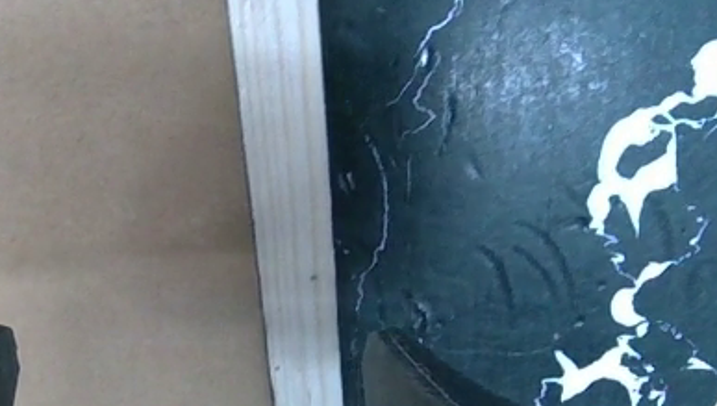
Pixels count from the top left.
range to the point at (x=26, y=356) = 18 cm
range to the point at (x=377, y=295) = 18 cm
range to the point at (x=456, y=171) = 17 cm
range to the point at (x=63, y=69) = 15 cm
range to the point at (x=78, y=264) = 17 cm
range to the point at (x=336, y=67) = 16 cm
